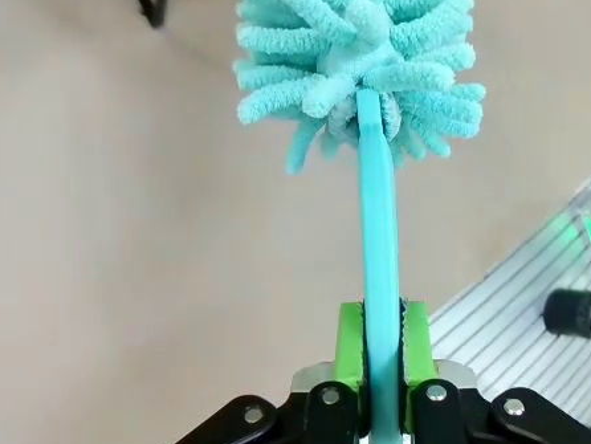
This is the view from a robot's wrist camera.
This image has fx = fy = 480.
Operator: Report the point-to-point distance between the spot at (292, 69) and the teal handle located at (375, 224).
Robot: 1.8 inches.
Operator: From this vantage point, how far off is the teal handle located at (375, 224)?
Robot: 4.9 inches.
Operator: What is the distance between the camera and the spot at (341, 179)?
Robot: 17.9 inches.
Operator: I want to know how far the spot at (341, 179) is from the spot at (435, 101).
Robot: 12.9 inches.
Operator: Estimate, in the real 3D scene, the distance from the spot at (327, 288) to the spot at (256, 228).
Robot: 3.4 inches.
